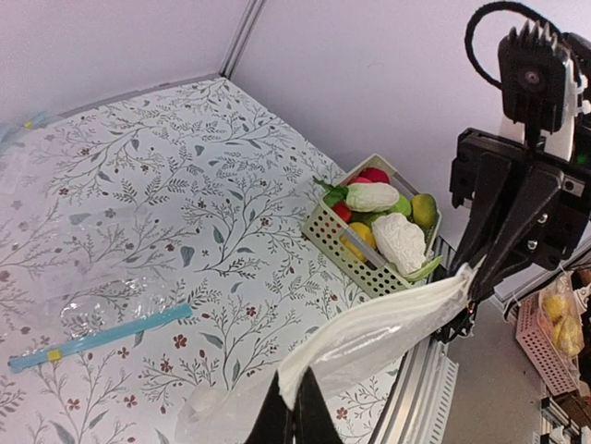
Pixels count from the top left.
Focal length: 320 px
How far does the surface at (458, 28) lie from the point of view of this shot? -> That's 51.0 centimetres.
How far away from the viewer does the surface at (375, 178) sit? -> Maybe 63.9 centimetres.
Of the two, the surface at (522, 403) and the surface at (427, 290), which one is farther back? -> It would be the surface at (522, 403).
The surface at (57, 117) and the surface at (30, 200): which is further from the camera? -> The surface at (57, 117) is further away.
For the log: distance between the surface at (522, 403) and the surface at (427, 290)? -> It's about 74.2 centimetres.
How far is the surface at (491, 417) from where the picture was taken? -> Maybe 45.0 centimetres.
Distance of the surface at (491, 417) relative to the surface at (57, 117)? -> 99.3 centimetres
